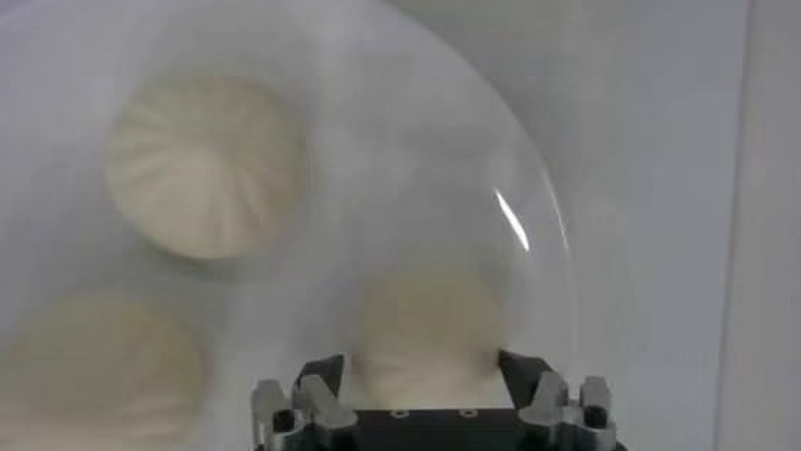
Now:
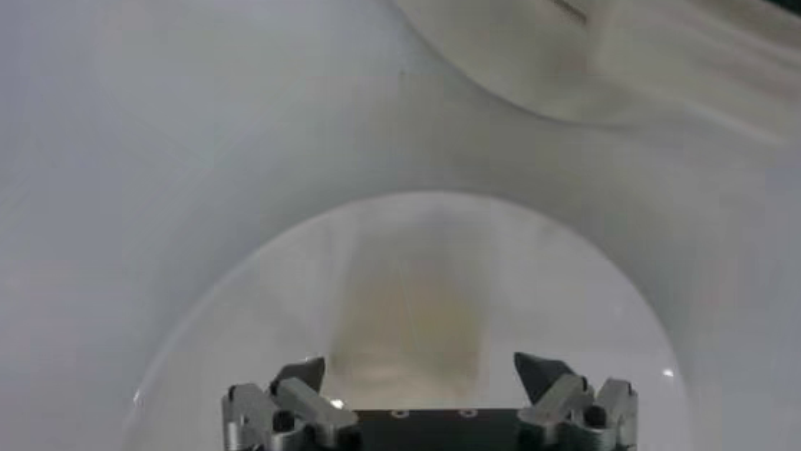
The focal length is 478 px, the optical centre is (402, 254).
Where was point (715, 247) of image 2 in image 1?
[579, 43]
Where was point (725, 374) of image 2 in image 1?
[606, 181]
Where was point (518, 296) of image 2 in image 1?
[345, 95]
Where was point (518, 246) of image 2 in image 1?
[331, 29]
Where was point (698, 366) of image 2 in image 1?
[575, 175]
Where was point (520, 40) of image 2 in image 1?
out of view
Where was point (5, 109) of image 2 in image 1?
out of view
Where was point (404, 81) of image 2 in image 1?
out of view
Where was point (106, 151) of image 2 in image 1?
out of view
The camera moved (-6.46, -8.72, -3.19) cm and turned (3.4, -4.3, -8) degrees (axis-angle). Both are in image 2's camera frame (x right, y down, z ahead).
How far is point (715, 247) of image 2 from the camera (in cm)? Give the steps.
Match in image 1: (579, 43)
Lens distortion: small
Without the rotation = (579, 43) rotated by (-3.4, 4.3, 8) degrees = (643, 99)
Parallax in y = 99 - 247 = -148 px
Pixels from centre = 99 - 254 = -155 px
Depth = (focal length * move down - pixels from centre * move ahead) / parallax = (478 * (-8.72) - (-155) * (-3.19)) / (-148) = (-4168.16 - 494.45) / (-148) = -4662.61 / (-148) = 31.5 cm
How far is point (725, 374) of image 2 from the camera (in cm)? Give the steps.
Match in image 1: (606, 181)
Lens distortion: small
Without the rotation = (606, 181) rotated by (-3.4, 4.3, 8) degrees = (655, 240)
Parallax in y = 240 - 374 = -134 px
Pixels from centre = 240 - 254 = -14 px
Depth = (focal length * move down - pixels from centre * move ahead) / parallax = (478 * (-8.72) - (-14) * (-3.19)) / (-134) = (-4168.16 - 44.66) / (-134) = -4212.82 / (-134) = 31.4 cm
